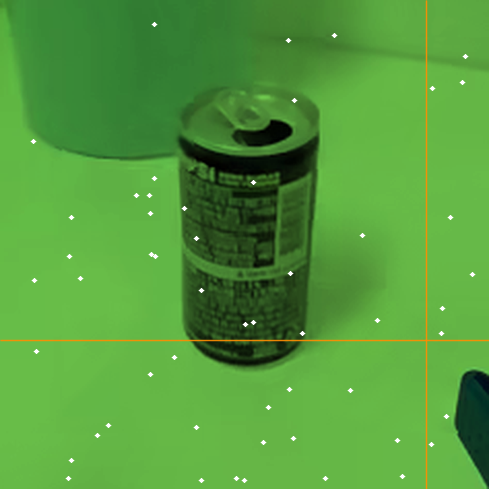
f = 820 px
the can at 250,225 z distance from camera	0.29 m
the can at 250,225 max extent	0.11 m
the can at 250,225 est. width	0.05 m
